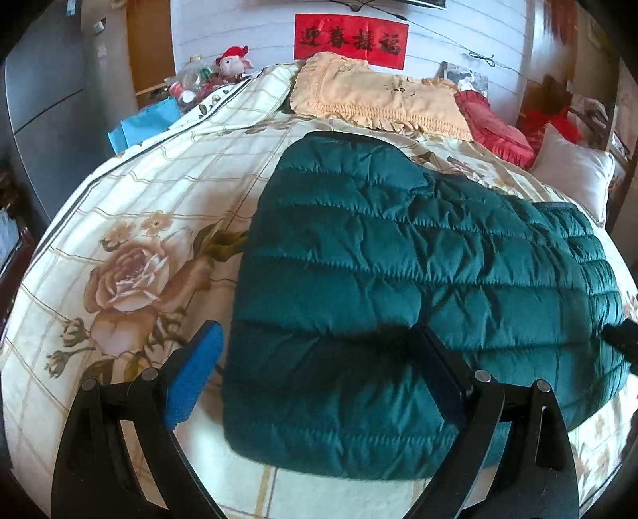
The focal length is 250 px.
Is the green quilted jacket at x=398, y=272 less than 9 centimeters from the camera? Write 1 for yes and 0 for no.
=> 0
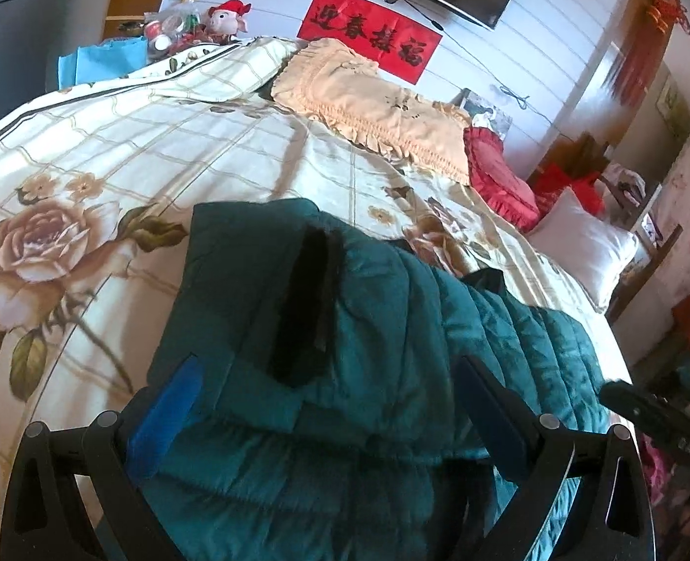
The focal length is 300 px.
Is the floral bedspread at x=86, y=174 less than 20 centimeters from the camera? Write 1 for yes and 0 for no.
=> 0
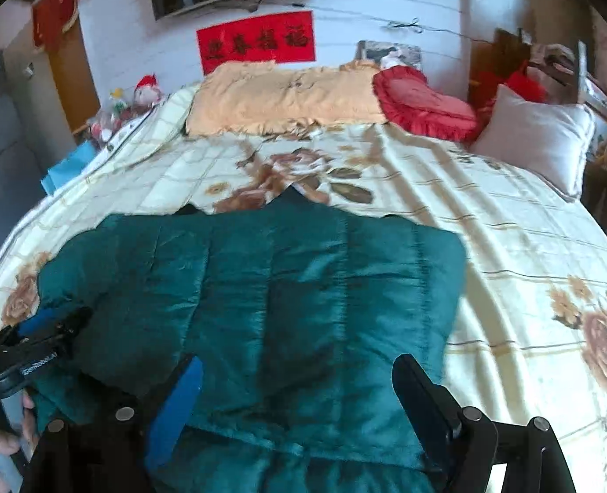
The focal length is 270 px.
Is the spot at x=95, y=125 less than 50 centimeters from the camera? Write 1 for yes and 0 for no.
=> 0
